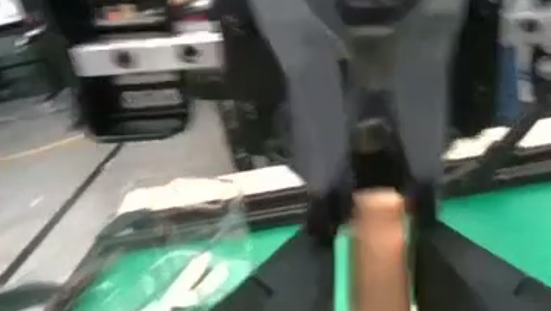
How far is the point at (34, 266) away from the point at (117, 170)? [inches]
I'd say 35.3in.
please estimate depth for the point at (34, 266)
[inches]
Its depth is about 92.7in.
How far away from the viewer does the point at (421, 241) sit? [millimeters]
About 91mm from the camera.
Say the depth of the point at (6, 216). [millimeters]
It's roughly 2912mm from the lens.
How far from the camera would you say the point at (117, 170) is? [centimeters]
Looks like 314.5cm.
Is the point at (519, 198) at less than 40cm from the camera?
No
